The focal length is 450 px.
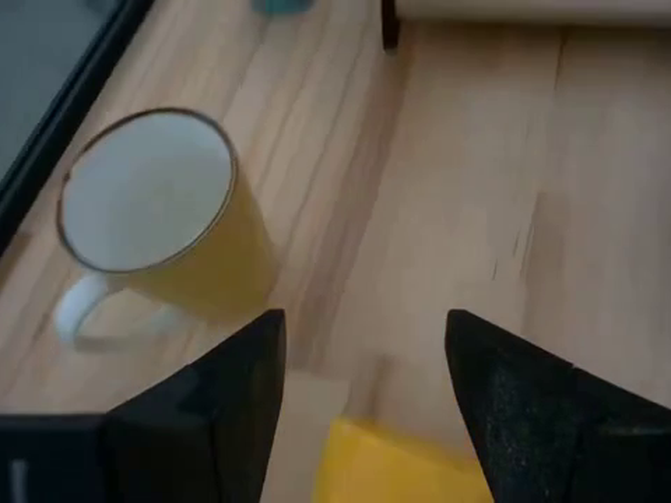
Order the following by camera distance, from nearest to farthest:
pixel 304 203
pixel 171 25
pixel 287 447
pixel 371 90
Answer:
pixel 287 447
pixel 304 203
pixel 371 90
pixel 171 25

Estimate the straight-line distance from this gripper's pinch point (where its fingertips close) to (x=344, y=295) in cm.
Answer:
19.7

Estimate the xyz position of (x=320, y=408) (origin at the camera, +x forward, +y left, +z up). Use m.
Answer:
(0.278, 0.009, -0.097)

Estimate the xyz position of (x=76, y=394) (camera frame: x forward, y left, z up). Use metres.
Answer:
(0.300, 0.175, -0.096)

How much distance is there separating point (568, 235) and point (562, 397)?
271 mm

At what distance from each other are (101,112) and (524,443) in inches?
17.22

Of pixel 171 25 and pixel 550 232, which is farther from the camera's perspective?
pixel 171 25

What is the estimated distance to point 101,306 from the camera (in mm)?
324

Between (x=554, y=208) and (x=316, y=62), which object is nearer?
(x=554, y=208)

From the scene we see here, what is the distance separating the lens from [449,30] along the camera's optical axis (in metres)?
0.393

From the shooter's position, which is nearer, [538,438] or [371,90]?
[538,438]

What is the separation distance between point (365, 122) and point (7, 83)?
176.3 cm

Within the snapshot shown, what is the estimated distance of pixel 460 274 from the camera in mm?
302

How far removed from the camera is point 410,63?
0.383 m

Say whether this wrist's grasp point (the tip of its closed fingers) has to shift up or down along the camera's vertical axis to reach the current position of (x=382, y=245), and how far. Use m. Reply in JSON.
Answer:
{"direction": "up", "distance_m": 0.025}

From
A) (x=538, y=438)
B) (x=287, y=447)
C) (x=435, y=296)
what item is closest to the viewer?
(x=538, y=438)

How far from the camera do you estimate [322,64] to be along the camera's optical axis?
395mm

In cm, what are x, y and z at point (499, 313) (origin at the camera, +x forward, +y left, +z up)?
(28.9, -10.5, -4.0)

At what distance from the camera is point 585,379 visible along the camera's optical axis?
2.81 inches

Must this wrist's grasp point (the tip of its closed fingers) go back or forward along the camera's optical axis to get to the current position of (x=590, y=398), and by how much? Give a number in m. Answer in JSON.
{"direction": "back", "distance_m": 0.045}

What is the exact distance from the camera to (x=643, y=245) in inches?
11.64

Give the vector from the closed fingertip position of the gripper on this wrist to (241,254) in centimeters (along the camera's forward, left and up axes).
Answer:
(13.1, 6.0, 1.8)

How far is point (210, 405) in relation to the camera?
0.061m

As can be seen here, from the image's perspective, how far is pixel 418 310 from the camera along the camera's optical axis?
0.971 feet

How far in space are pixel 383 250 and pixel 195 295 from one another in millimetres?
135

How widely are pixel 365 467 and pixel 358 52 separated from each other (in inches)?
13.24

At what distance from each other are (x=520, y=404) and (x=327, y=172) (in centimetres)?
29.0
